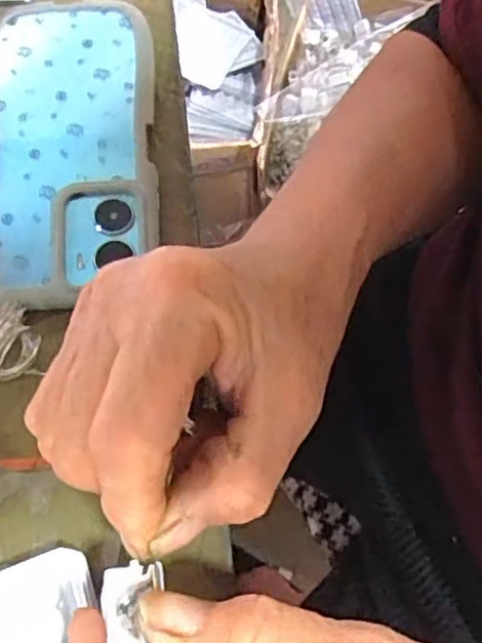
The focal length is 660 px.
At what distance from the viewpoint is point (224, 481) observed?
182 millimetres

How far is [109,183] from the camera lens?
310 millimetres

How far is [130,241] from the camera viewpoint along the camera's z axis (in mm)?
304

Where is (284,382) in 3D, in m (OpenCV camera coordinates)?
(0.012, 0.017, 0.190)

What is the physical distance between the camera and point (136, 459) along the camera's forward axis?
0.544ft

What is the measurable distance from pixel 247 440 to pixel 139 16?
0.259m

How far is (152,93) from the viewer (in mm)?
332

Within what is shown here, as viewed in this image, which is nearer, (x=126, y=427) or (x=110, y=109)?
(x=126, y=427)

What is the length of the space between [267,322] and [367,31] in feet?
2.504

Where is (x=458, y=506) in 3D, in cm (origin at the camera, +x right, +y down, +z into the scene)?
(12.5, 10.5, 39.0)

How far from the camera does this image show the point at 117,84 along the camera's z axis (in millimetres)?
326

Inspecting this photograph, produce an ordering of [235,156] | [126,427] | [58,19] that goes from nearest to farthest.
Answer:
[126,427], [58,19], [235,156]

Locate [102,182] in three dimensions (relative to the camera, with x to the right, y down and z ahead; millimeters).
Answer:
(-66, -67, 311)

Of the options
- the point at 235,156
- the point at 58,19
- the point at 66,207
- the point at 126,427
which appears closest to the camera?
the point at 126,427

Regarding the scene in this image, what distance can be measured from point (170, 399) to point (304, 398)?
0.142ft

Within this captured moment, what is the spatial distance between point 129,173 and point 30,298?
7.6cm

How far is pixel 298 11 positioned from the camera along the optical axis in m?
0.850

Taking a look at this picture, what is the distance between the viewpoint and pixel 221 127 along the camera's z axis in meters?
0.870

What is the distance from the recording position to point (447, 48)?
0.323m

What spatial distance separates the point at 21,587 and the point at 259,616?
111 millimetres

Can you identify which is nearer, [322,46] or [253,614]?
[253,614]

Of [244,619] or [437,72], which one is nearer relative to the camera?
[244,619]

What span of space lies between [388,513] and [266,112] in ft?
1.726
